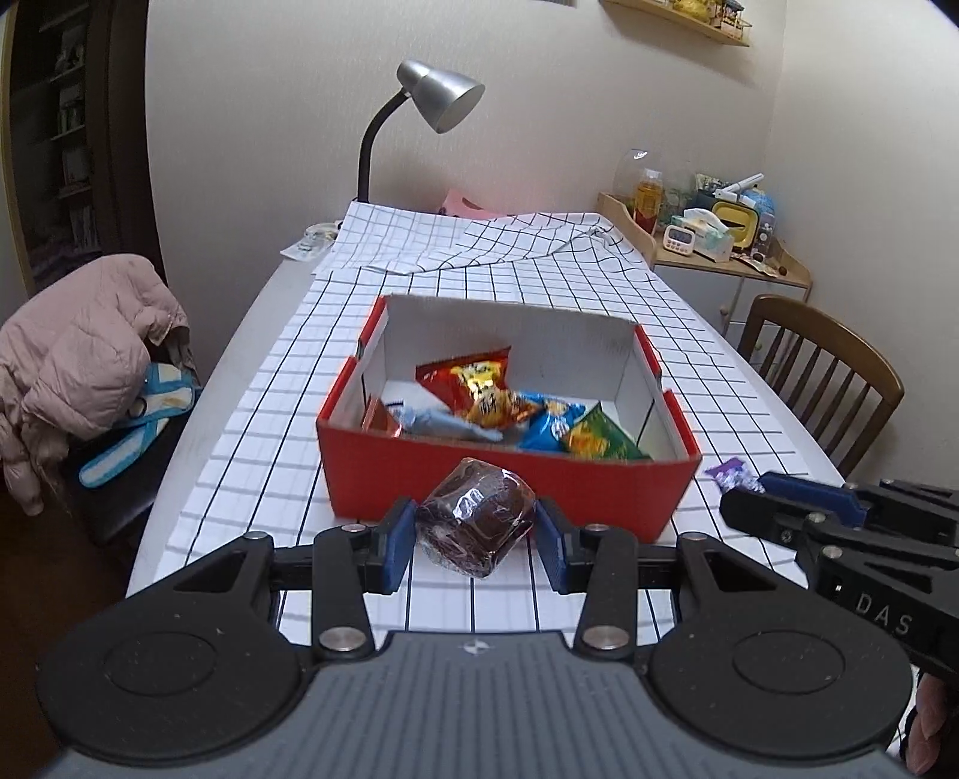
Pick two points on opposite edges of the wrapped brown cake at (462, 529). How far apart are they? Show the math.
Physical size ≈ 4.1 cm
Opposite edges: (434, 562), (512, 473)
Size in the image = sqrt((512 - 434)^2 + (562 - 473)^2) = 118 px
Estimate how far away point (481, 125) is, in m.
0.994
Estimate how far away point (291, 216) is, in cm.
105.2
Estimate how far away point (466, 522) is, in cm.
13.7
